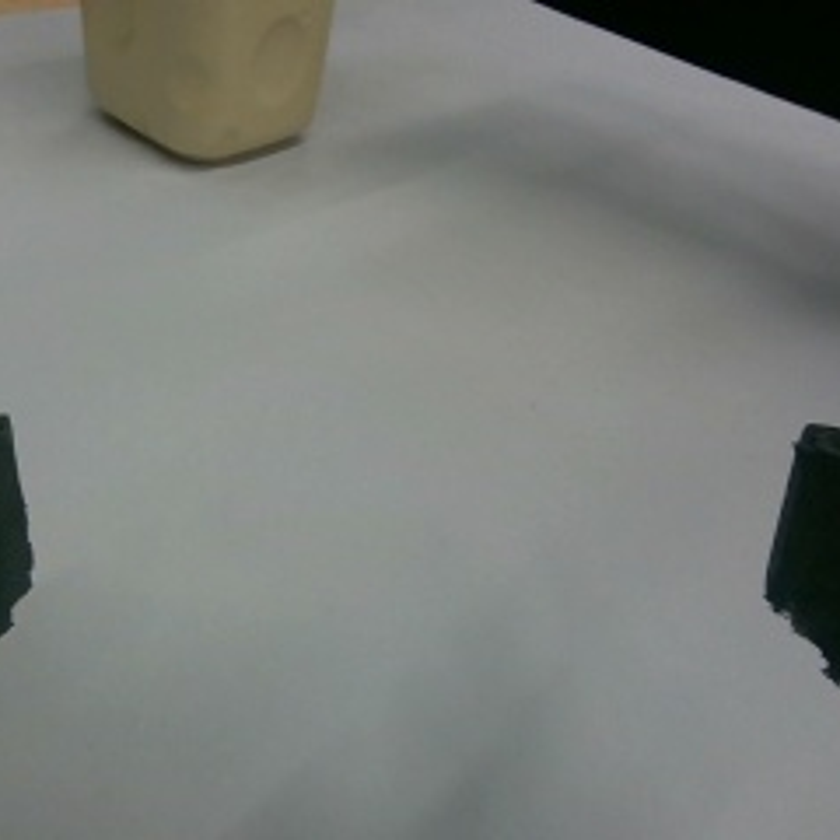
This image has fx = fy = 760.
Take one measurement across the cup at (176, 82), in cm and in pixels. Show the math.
Actual span ≈ 9.7 cm
Opposite edges: (89, 82), (320, 82)
Apparent span = 320 − 89 = 231 px
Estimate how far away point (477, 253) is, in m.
0.299
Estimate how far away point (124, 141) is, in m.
0.315
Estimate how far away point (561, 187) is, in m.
0.359
